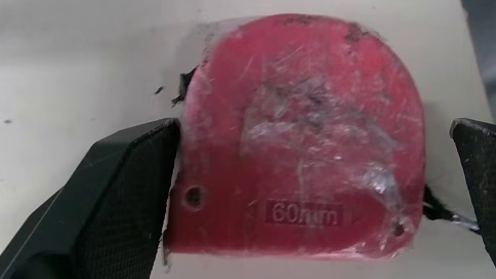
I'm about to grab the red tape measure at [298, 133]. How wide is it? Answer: around 5.4 cm
